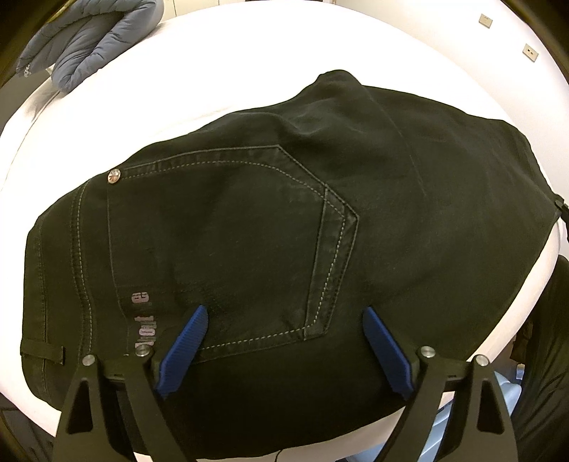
**Looking at this photo, what's the depth of the point at <384, 167>? Measure in centimeters.**
~14.8 centimeters

**Work out which of the point at <302, 226> and the point at <411, 137> is closer to the camera.**
The point at <302, 226>

**From this vantage point, how far off is the point at <444, 143>? Measure in centimeters.**
~16.5 centimeters

**Now find how far the point at <243, 289> is from the point at <424, 166>. Measure in centimeters.**
~18.1 centimeters

**I wonder if the point at <408, 155> is further away from the camera than the point at <243, 289>. (yes/no)**
Yes

**Tell me the distance between the camera and the point at <424, 166>. Measure in centimeters.**
~15.6 centimeters

**How far is the point at <302, 226> located from the point at <384, 167>? Measure in centimeters.**
~8.3 centimeters

**Quick check: how far is the point at <408, 155> from the point at <411, 137>? Measure in centimeters.**
~3.1 centimeters

